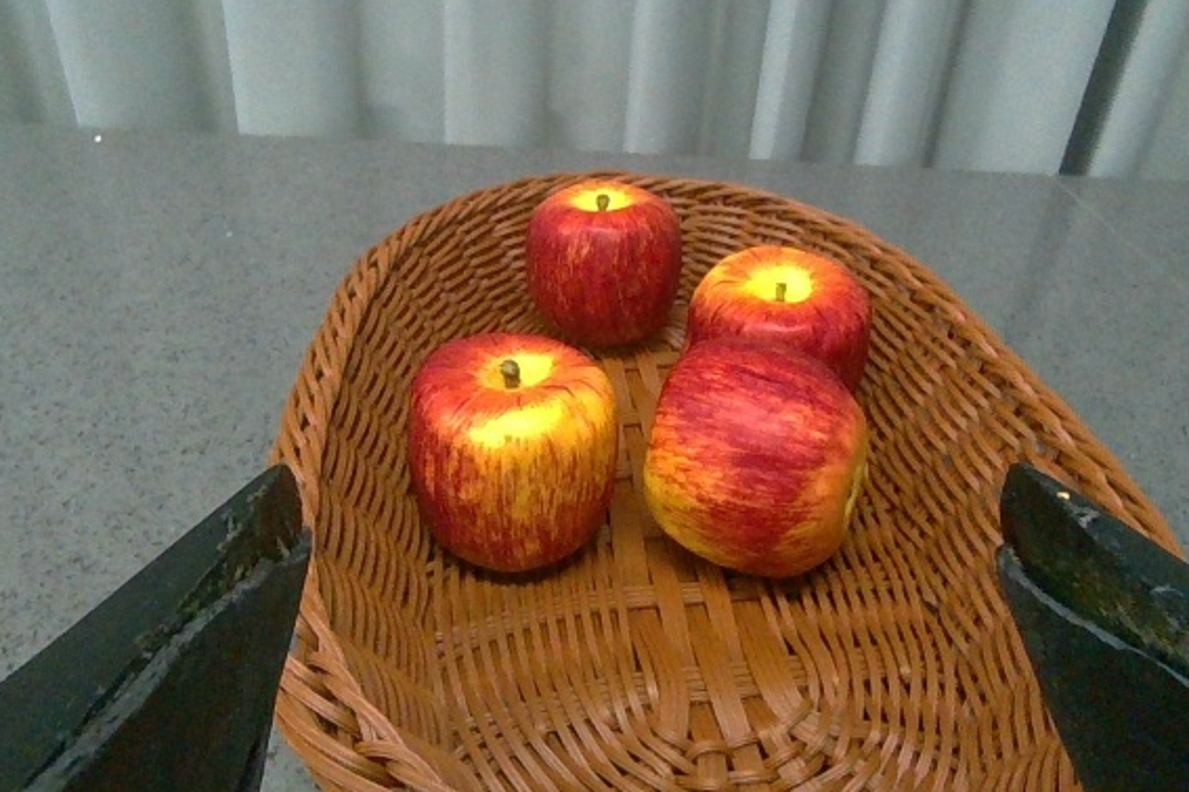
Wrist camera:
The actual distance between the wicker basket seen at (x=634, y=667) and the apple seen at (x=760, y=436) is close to 7.6 centimetres.
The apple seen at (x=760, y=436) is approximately 6.4 centimetres in width.
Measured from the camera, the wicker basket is 23.9 centimetres away.
